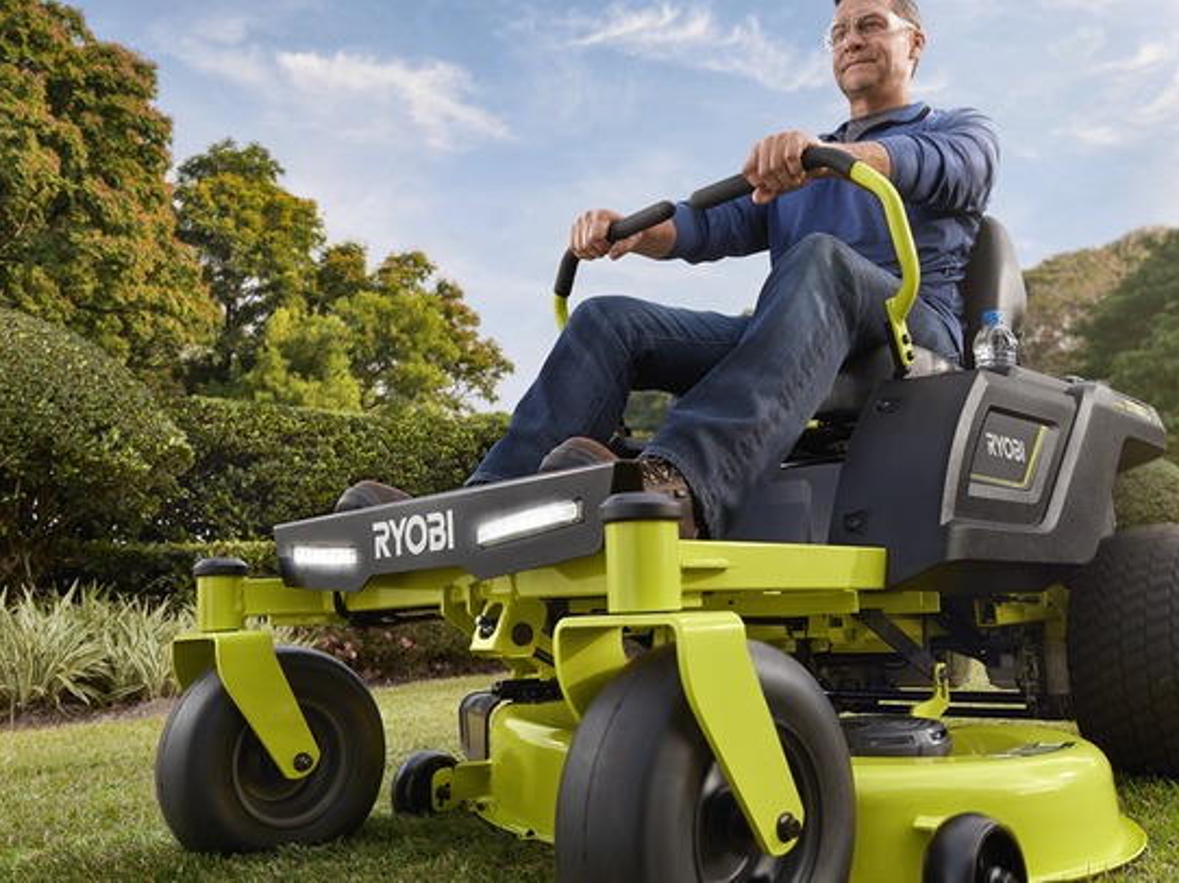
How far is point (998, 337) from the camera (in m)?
2.572
